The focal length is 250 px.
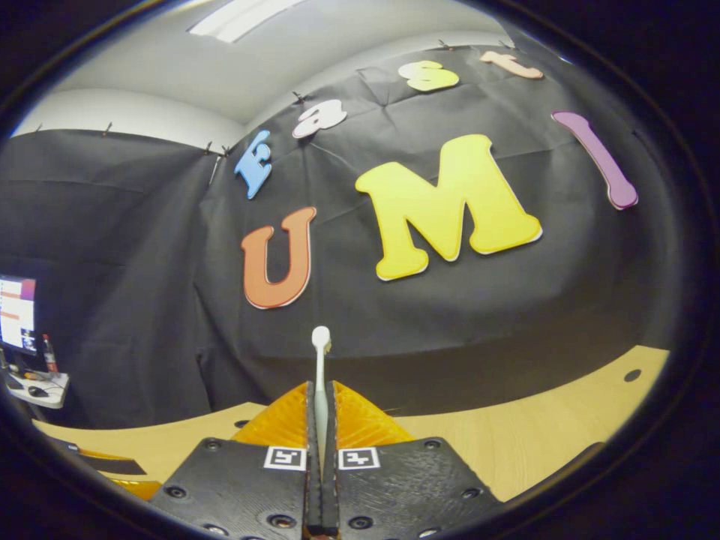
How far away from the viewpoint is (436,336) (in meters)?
0.41

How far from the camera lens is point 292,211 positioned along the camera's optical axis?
69.0cm

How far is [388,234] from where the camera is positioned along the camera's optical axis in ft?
1.68

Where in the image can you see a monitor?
(14,311)

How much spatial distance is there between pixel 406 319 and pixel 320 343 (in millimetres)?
305

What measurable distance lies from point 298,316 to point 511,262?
49.4 cm

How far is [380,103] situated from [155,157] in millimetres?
1152

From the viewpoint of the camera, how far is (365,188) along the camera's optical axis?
56.8 centimetres

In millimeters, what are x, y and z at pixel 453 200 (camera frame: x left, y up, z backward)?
(-198, 162, -455)

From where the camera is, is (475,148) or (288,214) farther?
(288,214)

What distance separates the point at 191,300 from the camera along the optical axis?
0.83 m

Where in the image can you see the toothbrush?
[320,352]

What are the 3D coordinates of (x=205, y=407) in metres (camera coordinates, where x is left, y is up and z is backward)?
(0.602, -0.640, -0.667)

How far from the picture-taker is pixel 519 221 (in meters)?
0.38

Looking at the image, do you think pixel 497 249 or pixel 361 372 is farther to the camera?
pixel 361 372

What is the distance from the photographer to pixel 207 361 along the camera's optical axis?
2.419 feet

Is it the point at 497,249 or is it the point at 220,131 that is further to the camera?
the point at 220,131

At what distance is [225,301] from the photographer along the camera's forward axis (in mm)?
728

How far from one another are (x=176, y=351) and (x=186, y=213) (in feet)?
2.44
